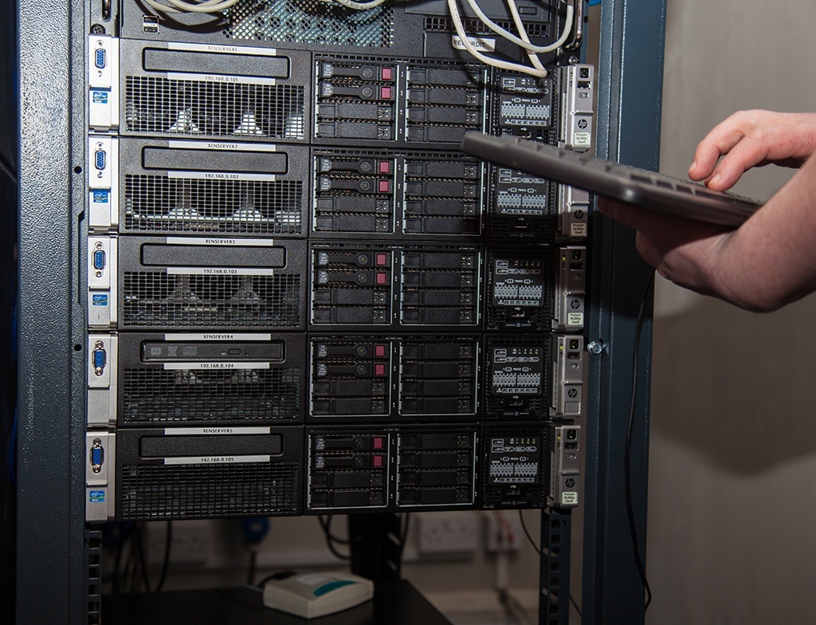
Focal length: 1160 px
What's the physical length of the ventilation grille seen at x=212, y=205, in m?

I'd put the ventilation grille seen at x=212, y=205 at 0.17 m.

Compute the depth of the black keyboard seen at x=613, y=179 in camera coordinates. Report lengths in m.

Looks like 0.84 m.

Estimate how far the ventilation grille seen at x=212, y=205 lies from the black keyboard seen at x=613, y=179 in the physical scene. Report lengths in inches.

approx 17 in

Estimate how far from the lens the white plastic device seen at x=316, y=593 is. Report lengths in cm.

Roughly 127 cm.

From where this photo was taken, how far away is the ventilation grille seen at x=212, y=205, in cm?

I'd say 112 cm.

